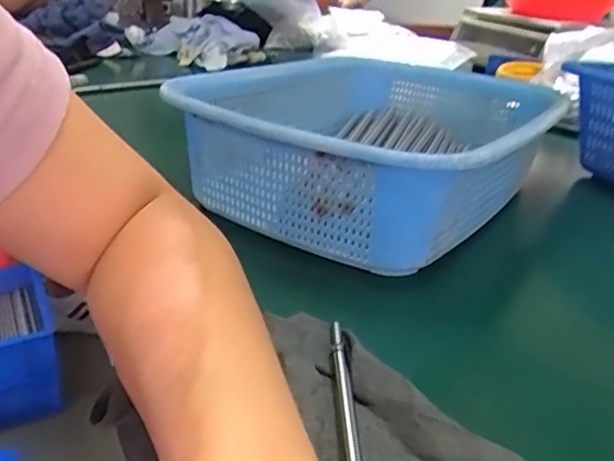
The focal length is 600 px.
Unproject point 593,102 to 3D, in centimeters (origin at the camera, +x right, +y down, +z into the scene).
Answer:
(26.0, -11.6, 54.2)

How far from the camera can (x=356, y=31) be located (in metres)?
1.111

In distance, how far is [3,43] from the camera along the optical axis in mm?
230

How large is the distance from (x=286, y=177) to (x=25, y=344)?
2.990ft

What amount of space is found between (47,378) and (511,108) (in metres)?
0.980

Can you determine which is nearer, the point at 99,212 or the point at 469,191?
the point at 99,212

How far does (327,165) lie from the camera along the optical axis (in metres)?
0.353

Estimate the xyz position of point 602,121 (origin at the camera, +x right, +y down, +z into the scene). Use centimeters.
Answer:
(27.4, -10.1, 55.5)

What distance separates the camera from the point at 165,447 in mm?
197

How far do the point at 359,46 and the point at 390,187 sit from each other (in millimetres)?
849

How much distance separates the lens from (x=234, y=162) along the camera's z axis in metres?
0.391

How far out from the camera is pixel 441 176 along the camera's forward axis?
0.330m

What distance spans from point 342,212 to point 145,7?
96.9 cm

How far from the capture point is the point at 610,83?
521 mm

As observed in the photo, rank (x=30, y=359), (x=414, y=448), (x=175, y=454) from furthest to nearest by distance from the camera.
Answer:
(x=30, y=359), (x=414, y=448), (x=175, y=454)

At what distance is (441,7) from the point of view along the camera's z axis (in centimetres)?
114.1

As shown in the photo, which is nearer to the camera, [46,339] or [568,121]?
[568,121]

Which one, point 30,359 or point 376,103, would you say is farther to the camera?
point 30,359

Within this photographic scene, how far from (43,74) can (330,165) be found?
0.540ft

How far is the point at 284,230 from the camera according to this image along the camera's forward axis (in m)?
0.399

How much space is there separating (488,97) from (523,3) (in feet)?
1.250

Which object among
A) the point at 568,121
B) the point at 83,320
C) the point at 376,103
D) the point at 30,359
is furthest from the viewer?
the point at 83,320

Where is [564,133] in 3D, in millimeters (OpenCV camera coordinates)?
(311, -117, 722)
